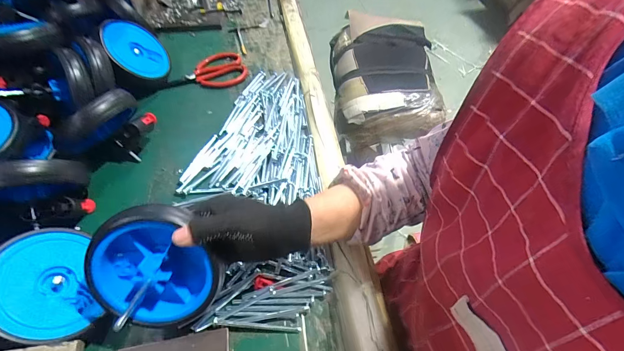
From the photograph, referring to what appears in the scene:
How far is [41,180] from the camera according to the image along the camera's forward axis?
1.320 feet

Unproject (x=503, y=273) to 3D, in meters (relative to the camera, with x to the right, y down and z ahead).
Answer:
(0.129, 0.066, 0.214)

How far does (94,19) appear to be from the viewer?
600mm

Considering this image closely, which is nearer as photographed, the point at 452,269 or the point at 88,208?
the point at 452,269

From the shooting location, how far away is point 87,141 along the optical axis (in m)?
0.49

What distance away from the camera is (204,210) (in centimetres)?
33.6

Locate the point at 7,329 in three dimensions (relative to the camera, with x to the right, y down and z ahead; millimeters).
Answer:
(-292, 148, 303)

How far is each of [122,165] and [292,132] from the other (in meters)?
0.29

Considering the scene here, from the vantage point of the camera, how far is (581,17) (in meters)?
0.21

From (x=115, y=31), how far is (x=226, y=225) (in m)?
0.49

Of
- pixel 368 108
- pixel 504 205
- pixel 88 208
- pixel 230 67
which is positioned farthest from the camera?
pixel 368 108

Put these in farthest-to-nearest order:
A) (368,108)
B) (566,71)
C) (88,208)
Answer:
1. (368,108)
2. (88,208)
3. (566,71)

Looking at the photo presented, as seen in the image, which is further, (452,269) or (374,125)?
(374,125)

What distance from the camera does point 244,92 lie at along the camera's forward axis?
618mm

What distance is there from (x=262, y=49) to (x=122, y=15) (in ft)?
0.93

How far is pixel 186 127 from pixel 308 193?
279 mm

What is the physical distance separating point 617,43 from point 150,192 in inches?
21.51

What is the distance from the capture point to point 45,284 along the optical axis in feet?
1.13

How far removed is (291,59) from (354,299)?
51.5 cm

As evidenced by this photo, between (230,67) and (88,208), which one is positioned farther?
(230,67)

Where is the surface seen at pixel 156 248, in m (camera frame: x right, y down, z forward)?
(-0.166, 0.078, 0.336)

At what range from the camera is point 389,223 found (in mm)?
381

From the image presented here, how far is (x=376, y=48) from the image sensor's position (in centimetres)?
94.4
